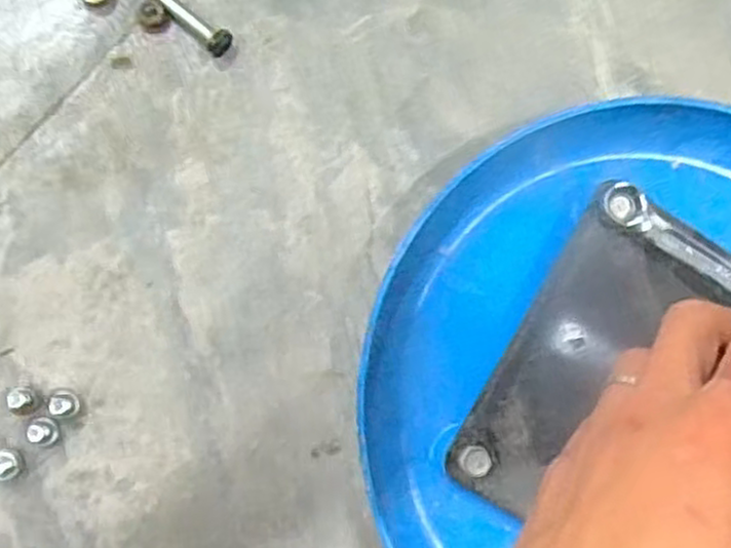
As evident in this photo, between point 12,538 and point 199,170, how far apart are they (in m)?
0.192

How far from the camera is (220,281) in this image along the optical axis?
36.9cm

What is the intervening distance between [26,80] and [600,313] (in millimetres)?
297

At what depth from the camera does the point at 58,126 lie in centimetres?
36.9

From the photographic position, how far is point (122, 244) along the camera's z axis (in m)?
0.366

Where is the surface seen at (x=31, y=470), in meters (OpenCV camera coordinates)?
(-0.154, 0.091, 0.347)

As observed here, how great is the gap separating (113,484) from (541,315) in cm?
21.6

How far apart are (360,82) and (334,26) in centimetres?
3.2

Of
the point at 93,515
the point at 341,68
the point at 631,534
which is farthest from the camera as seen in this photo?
the point at 341,68

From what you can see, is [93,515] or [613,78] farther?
[613,78]

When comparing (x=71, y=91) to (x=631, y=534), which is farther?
(x=71, y=91)

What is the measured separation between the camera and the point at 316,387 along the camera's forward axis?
0.366m

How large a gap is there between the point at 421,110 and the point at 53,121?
180 mm

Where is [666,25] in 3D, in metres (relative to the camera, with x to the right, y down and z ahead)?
(0.159, -0.131, 0.411)

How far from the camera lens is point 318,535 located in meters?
0.359

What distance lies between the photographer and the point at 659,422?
21.4cm

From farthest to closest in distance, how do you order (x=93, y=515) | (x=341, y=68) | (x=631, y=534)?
1. (x=341, y=68)
2. (x=93, y=515)
3. (x=631, y=534)

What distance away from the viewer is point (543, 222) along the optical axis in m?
0.383

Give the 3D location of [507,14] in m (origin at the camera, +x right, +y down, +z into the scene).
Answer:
(0.074, -0.134, 0.402)

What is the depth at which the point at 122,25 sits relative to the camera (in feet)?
1.243

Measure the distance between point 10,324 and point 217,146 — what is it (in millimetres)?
129

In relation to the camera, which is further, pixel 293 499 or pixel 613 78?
pixel 613 78

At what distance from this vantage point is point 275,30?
38.7cm
